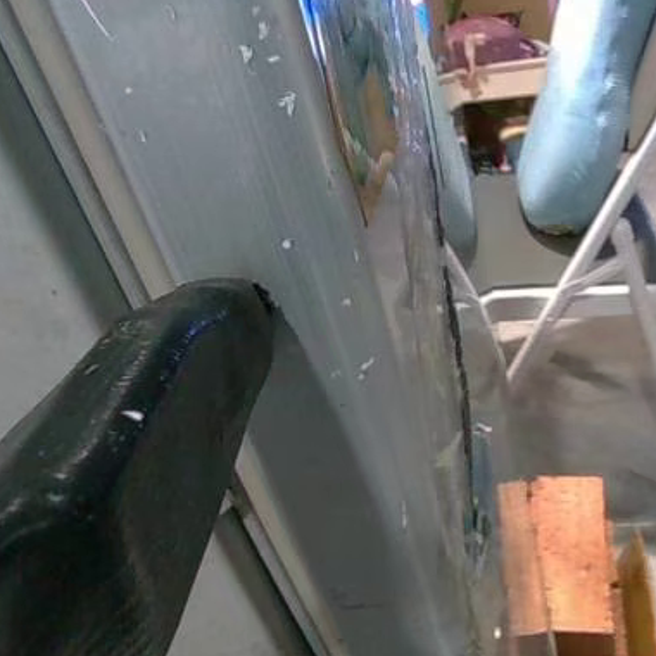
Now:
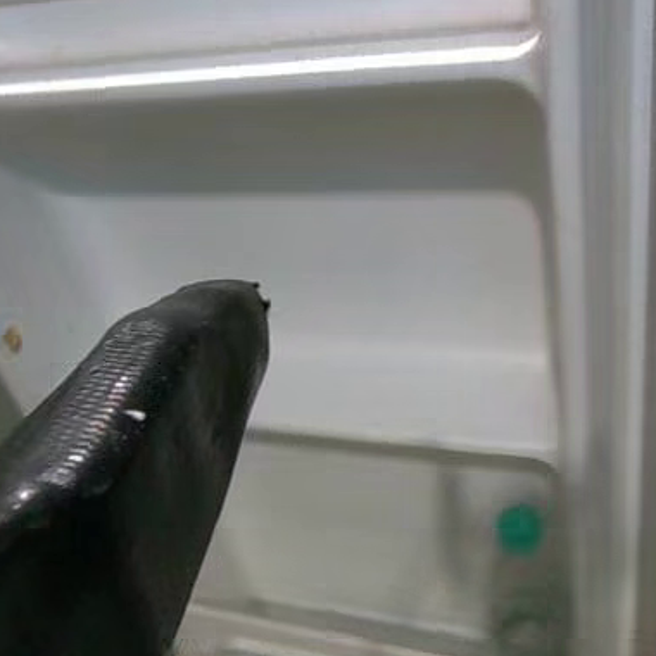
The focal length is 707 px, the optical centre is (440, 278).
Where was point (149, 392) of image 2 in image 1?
on the gripper
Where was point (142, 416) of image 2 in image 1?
on the gripper
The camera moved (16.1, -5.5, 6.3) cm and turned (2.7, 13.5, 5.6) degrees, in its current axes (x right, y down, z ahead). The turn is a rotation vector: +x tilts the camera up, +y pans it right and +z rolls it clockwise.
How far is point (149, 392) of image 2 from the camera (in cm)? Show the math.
Same point in image 1: it moves with the camera, so can't triangulate
Depth ≈ 6.7 cm
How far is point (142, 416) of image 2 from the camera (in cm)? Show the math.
Same point in image 1: it moves with the camera, so can't triangulate
Depth ≈ 6.5 cm
